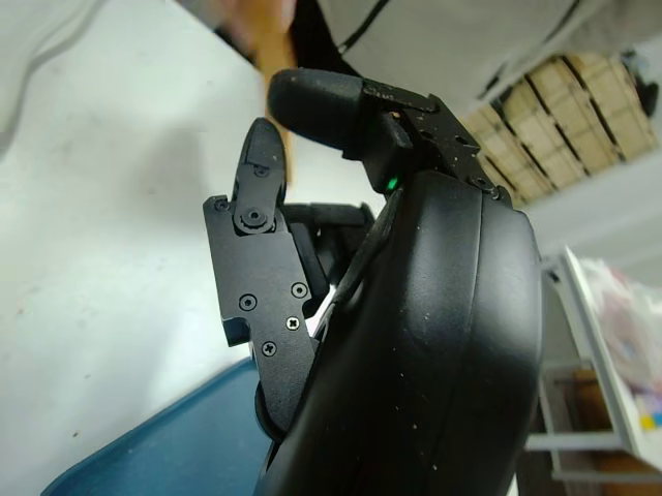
Query: How far does the camera sit from the point at column 161, row 25? Measure in inches. Digits only.
Result: 12.1
Query: What's the distance from my viewpoint to the point at column 507, row 138? Measure in inches. Digits only.
Result: 89.5
Query: 1 in: is the point at column 507, row 261 farther than that from the camera?
Result: Yes.
